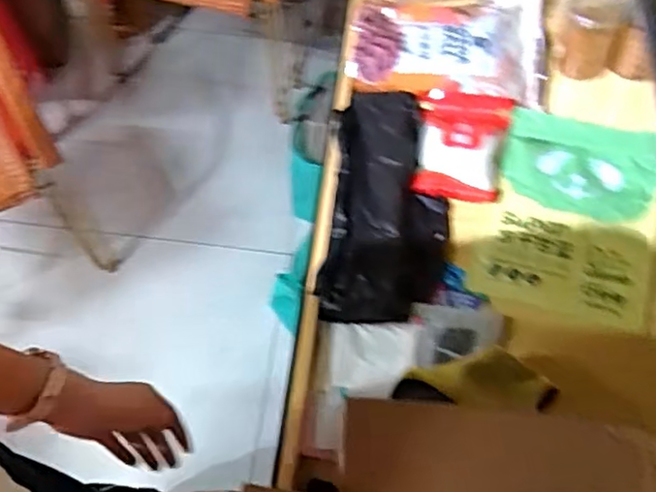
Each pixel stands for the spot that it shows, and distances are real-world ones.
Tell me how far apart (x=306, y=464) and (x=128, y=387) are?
10.29 inches

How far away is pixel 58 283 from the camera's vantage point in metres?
1.562

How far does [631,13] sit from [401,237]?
48.7cm

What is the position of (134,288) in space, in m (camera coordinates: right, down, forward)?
(-0.477, 0.104, 1.579)

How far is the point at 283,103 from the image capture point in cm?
188.5

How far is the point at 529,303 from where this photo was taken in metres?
0.859

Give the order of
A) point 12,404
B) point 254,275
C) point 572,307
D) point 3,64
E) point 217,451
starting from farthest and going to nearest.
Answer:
point 254,275, point 217,451, point 3,64, point 572,307, point 12,404

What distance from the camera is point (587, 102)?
1.064 meters

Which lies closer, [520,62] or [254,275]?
[520,62]

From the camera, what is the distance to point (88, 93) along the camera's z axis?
1.898m

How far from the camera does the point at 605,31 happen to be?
0.987 metres

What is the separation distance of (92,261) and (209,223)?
1.002ft

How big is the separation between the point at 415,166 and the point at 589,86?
0.350m

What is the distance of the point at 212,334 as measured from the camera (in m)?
1.513

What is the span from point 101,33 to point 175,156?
0.514m

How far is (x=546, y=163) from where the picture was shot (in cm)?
96.3

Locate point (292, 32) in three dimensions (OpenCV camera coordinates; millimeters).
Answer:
(-114, -680, 2042)

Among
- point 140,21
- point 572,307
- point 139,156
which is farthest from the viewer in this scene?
point 140,21

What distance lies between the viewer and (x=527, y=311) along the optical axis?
854mm

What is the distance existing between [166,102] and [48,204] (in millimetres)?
464

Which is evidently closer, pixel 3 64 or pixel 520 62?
pixel 520 62

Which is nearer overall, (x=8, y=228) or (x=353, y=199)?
(x=353, y=199)

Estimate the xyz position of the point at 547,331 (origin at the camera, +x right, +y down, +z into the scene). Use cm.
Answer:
(28.9, 11.3, 84.2)
